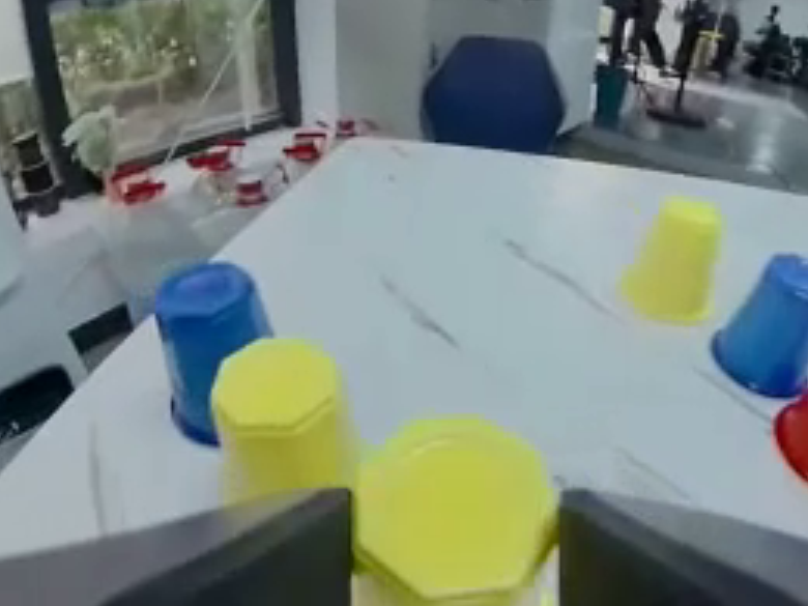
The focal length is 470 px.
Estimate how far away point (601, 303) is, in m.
0.35
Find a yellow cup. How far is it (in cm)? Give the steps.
Location: (666, 284)
Edges: (639, 255), (713, 265)
Size in the image = √((713 − 639)² + (265 − 255)²) = 75 px
True size ≈ 5.4 cm
Distance from the camera = focal length × true size ÷ size in the image = 470 × 5.4 ÷ 75 = 33.8 cm
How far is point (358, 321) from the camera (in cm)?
31.7
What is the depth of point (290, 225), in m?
0.42
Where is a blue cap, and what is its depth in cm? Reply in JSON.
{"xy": [769, 340], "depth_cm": 26.0}
